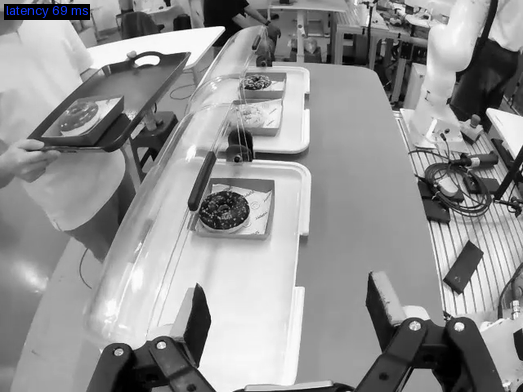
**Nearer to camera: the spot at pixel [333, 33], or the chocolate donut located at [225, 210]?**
the chocolate donut located at [225, 210]

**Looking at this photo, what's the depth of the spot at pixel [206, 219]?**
about 525 millimeters

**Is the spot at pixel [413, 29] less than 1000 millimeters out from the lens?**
no

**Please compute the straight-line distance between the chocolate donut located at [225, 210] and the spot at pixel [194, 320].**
about 423 millimeters

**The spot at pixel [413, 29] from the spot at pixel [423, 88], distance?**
about 1585 millimeters

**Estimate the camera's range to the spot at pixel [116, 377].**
about 75 millimeters

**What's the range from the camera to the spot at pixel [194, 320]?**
about 117 millimeters

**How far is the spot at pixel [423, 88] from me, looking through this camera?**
about 841 millimeters

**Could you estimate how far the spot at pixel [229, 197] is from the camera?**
about 557 millimeters

